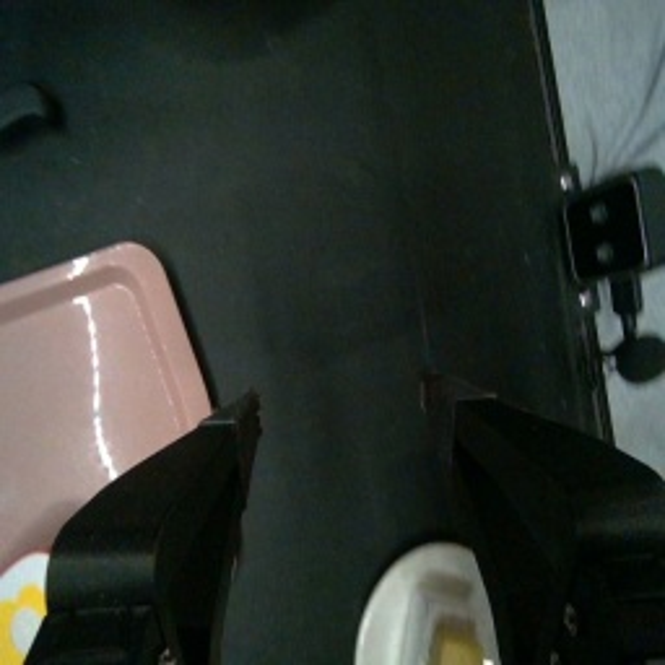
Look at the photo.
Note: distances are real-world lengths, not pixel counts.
Q1. Kindly provide the distance between the point at (x=107, y=590) and the point at (x=611, y=497).
A1. I'd say 8.9cm.

Q2. Say the depth of the point at (x=611, y=497).
A2. I'd estimate 7.3cm.

Q3. The point at (x=71, y=588) is how far from the camera?
A3. That's 6.8cm.

Q4. Checking: how far is the point at (x=92, y=585) from my camera right now?
A4. It's about 6.8cm away.

Q5. quick q: the point at (x=637, y=500) under 11cm from the cam? (Y/N)
A5. Y

